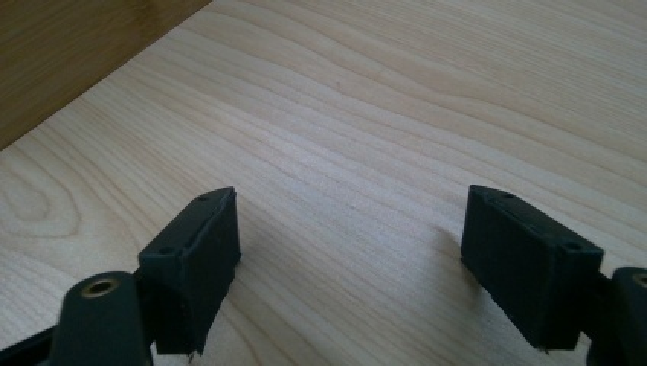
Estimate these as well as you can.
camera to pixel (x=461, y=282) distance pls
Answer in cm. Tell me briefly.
Pixel (x=461, y=282) sits 10.0 cm from the camera.
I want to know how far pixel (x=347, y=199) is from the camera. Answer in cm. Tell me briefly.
The distance from the camera to pixel (x=347, y=199) is 11.4 cm.
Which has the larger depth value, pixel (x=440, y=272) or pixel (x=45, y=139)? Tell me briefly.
Between pixel (x=45, y=139) and pixel (x=440, y=272), the one that lies farther from the camera is pixel (x=45, y=139).
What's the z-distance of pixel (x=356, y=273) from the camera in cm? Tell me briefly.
The estimated depth of pixel (x=356, y=273) from the camera is 10.1 cm.
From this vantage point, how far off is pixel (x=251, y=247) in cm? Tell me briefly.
From the lens, pixel (x=251, y=247) is about 10.5 cm away.
